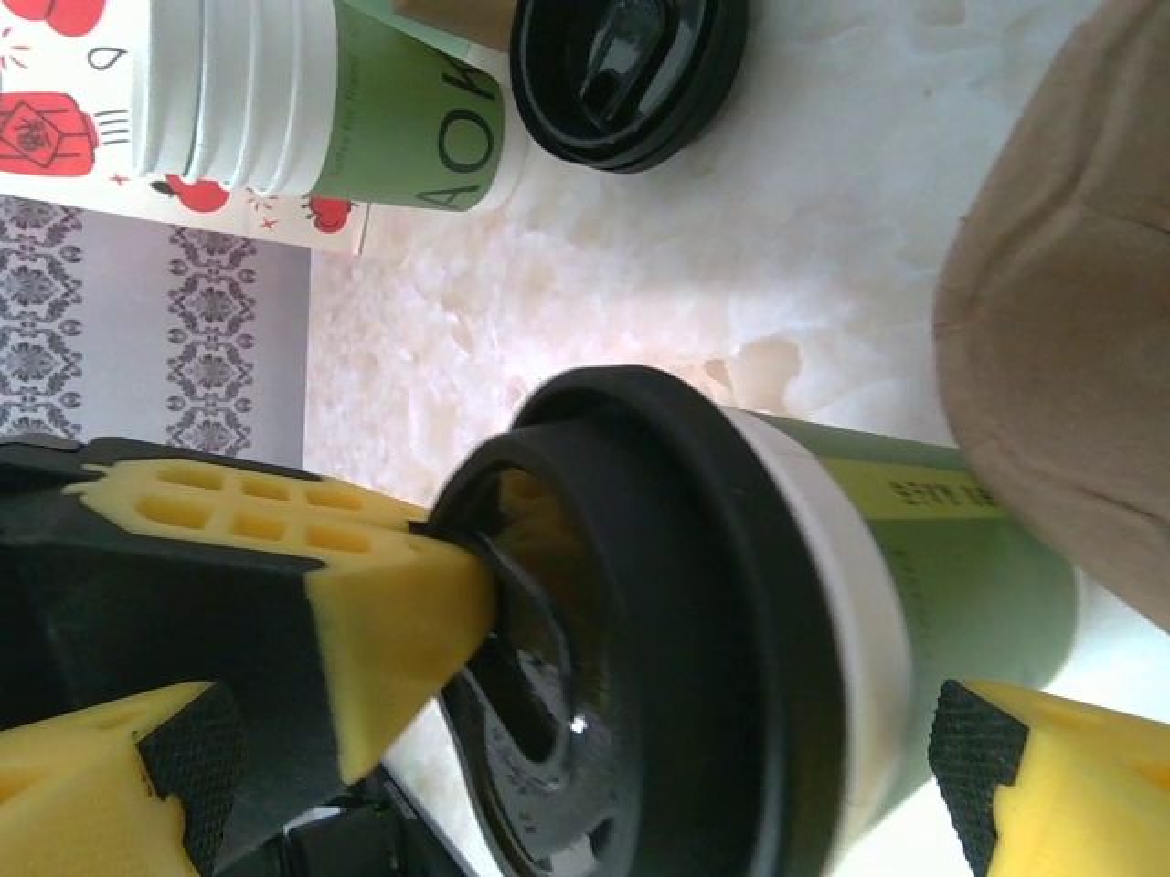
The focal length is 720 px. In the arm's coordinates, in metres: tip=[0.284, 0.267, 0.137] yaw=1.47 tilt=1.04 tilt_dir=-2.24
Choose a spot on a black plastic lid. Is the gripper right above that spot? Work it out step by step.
Black plastic lid: at (618, 81)
Spot straight below the gripper: (593, 716)
Error right in the picture ≈ -0.119 m (measured parallel to the ground, though from here the point appears right of the landing spot)
Error up in the picture ≈ 0.169 m
Picture right, in the arm's axes = (cos(yaw), sin(yaw)) = (cos(1.47), sin(1.47)) = (0.101, 0.995)
Picture up, in the arm's axes = (-sin(yaw), cos(yaw)) = (-0.995, 0.101)
Move = error right * picture right + error up * picture up = -0.119 * (0.101, 0.995) + 0.169 * (-0.995, 0.101) = (-0.180, -0.101) m
New position = tip + move = (0.284, 0.267) + (-0.180, -0.101) = (0.104, 0.166) m
Length of the move = sqrt((-0.180)^2 + (-0.101)^2) = 0.206 m
Lined up (within 0.02 m)? 0.206 >= 0.02, so no
